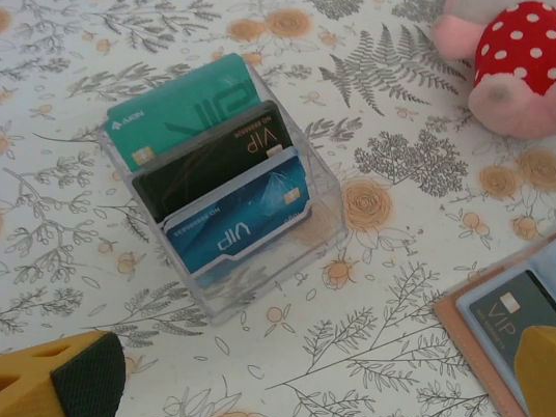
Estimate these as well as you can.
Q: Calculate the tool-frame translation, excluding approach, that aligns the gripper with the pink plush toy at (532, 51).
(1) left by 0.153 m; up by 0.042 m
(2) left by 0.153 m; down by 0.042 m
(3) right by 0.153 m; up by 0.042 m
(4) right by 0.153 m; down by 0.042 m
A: (3)
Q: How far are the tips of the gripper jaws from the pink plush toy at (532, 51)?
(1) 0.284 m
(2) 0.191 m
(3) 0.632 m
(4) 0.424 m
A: (1)
